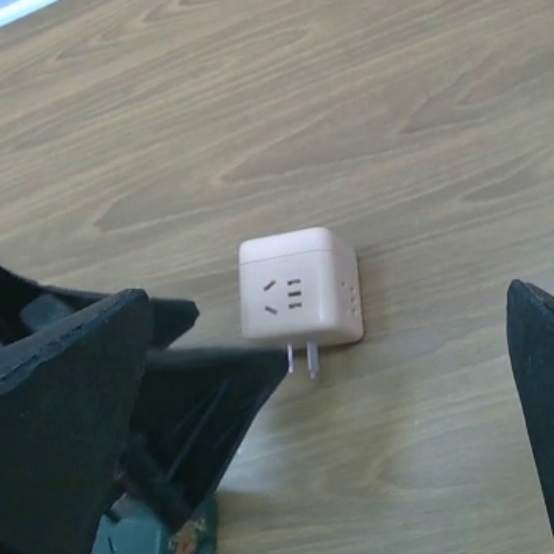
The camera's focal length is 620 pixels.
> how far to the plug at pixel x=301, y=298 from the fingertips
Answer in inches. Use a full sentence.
From the fingertips, the distance to the plug at pixel x=301, y=298 comes to 7.1 inches.
